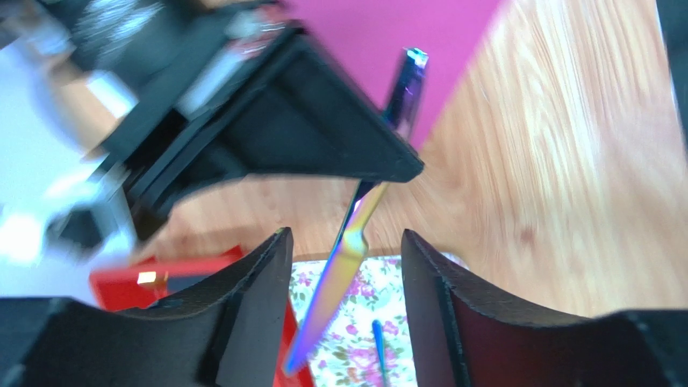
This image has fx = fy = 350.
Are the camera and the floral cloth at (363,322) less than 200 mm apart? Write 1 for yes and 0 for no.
0
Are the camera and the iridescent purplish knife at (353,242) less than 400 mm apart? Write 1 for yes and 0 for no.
1
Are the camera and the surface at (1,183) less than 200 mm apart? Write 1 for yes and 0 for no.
0
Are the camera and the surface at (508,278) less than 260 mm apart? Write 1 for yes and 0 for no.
0
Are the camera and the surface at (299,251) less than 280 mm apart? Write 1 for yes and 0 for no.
0
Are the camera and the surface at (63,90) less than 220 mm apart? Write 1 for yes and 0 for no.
0
